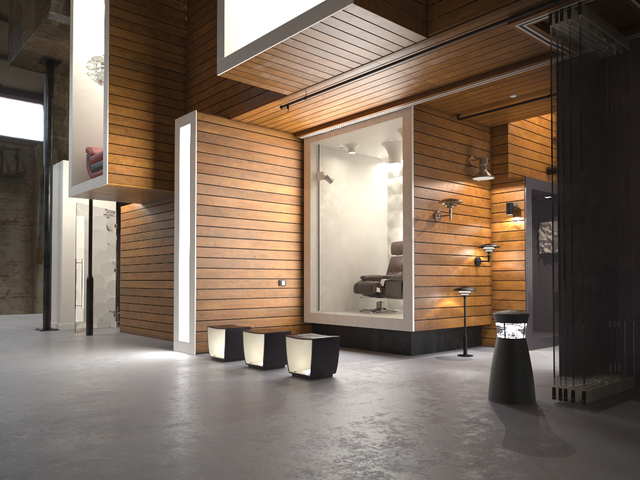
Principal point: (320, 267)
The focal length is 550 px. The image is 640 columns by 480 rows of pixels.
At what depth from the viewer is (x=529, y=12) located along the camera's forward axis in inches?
167

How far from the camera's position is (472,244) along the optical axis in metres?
7.41

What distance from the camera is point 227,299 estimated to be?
23.8ft

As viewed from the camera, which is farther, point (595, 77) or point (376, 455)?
point (595, 77)

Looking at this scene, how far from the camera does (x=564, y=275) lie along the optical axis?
13.7ft

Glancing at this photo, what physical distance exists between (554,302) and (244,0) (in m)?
4.34

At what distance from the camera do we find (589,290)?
13.5ft

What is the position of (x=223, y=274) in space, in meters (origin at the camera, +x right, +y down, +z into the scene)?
(-1.26, 0.08, 7.22)

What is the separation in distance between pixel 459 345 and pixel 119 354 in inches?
175

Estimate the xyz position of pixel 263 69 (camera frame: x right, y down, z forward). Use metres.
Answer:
(-0.57, -2.00, 5.60)

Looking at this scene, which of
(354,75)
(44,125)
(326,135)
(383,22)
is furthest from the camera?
(44,125)

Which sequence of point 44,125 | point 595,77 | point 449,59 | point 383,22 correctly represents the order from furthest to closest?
point 44,125 > point 449,59 > point 383,22 > point 595,77

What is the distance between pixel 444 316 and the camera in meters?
6.98

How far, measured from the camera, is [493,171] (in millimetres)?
7715

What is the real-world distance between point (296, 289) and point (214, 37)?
3.68 m

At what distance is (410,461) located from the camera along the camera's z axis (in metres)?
2.83

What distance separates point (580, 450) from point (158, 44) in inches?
294

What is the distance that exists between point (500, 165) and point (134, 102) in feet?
16.9

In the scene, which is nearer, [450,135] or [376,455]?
[376,455]

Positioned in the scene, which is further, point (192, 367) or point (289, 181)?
point (289, 181)

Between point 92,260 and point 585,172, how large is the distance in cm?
793

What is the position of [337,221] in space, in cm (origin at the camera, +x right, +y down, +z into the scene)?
(27, -70, 835)

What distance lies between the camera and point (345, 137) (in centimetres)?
772
